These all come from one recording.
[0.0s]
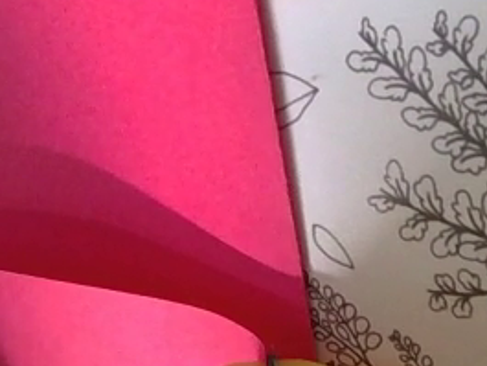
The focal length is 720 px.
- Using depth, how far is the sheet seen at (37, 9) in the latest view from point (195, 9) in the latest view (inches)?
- Just about 1.2 in.
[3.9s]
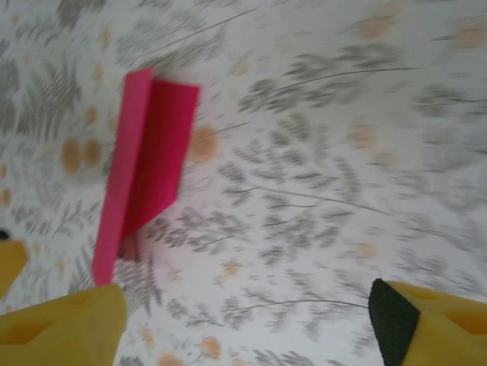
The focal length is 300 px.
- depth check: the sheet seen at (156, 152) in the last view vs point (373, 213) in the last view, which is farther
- The sheet seen at (156, 152) in the last view is the more distant one.
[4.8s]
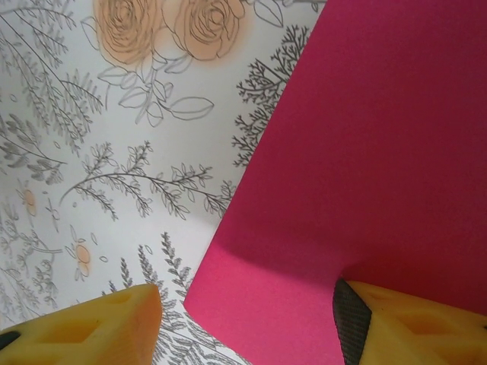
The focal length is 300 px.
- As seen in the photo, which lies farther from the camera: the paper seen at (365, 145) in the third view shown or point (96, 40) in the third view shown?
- I think point (96, 40) in the third view shown.
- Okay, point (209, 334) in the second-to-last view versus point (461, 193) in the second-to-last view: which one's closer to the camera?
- I'd say point (461, 193) in the second-to-last view.
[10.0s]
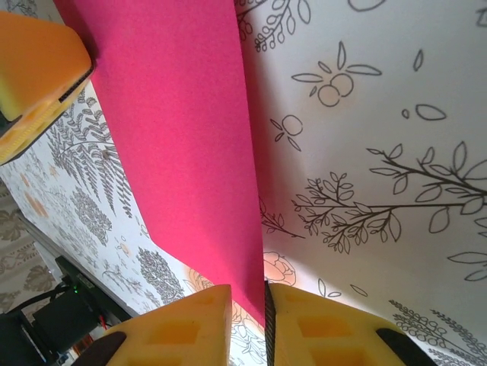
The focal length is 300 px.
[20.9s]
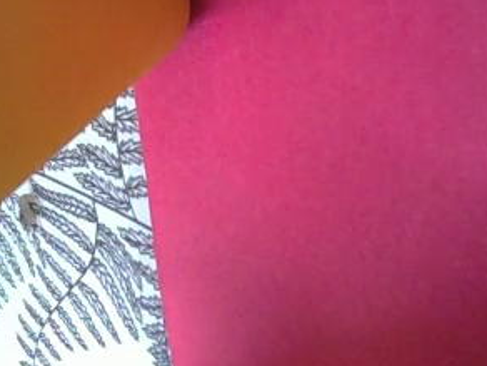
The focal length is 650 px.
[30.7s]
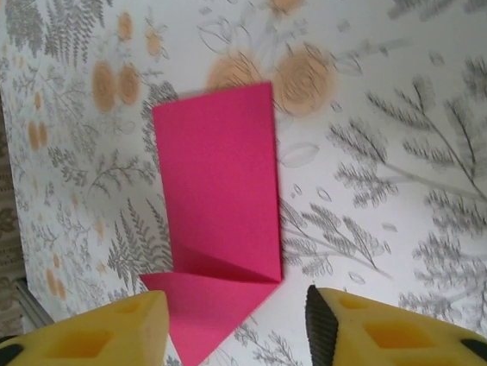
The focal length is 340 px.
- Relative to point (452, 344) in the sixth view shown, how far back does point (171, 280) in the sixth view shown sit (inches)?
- Something like 6.0 in.
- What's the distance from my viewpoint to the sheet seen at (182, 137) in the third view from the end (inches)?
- Maybe 4.1 in.
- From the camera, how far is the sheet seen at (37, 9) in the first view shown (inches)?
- I'd estimate 4.2 in.
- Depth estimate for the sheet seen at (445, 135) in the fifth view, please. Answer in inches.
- I'd estimate 2.2 in.
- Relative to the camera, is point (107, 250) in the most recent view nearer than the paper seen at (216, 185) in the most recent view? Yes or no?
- no
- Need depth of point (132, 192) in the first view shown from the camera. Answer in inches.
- The camera is 4.2 in from point (132, 192) in the first view shown.
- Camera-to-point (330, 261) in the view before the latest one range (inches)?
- Roughly 2.6 in from the viewpoint.
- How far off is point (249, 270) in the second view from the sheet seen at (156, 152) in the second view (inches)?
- The distance is about 5.0 in.
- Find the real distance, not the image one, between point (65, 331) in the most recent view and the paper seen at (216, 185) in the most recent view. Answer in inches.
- That's roughly 5.1 in.
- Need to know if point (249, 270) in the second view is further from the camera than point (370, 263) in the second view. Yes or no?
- yes
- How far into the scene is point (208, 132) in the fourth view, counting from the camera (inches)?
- About 3.7 in.
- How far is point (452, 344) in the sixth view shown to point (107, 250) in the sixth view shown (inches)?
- 11.9 in or so.
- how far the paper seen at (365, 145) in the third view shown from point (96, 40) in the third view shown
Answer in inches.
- About 4.8 in apart.
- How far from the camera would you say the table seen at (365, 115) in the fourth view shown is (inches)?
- Approximately 2.5 in.
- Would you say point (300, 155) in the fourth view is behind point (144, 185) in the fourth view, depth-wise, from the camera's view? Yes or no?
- no
